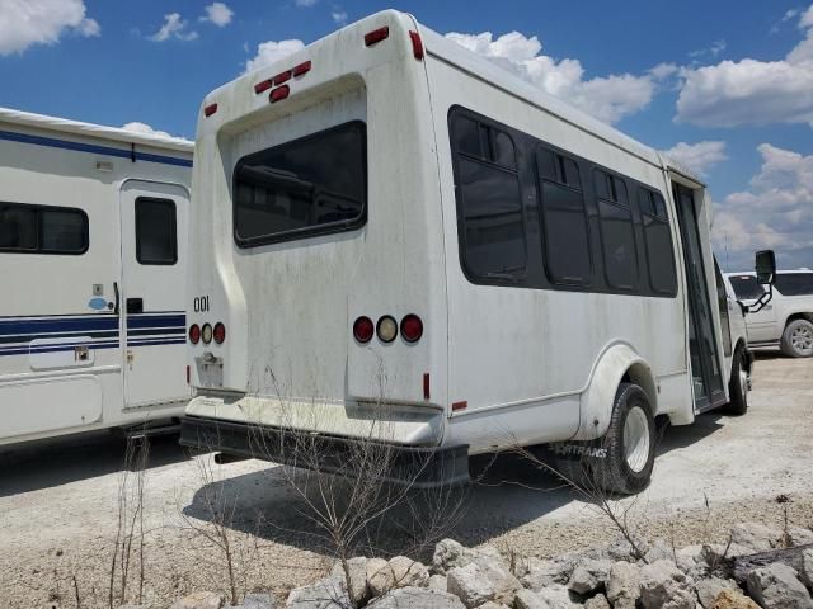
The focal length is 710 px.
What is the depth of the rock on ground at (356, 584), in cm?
315.0
